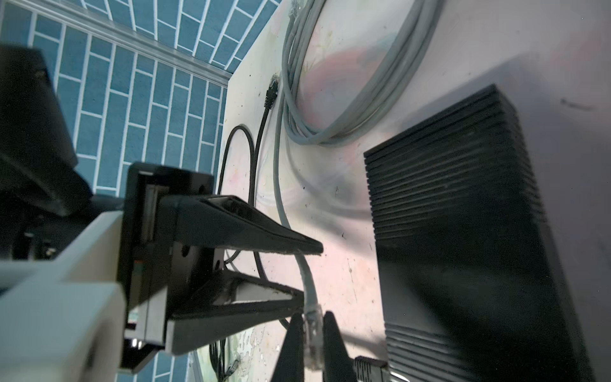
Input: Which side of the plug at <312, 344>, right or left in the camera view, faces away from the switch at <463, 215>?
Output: Left
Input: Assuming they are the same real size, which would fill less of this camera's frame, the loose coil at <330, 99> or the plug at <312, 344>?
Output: The loose coil
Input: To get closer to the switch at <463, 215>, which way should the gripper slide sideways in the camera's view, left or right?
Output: Right
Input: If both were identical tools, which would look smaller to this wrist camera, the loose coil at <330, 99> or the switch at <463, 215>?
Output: The loose coil
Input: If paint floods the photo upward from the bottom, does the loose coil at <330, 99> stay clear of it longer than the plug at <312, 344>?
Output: Yes
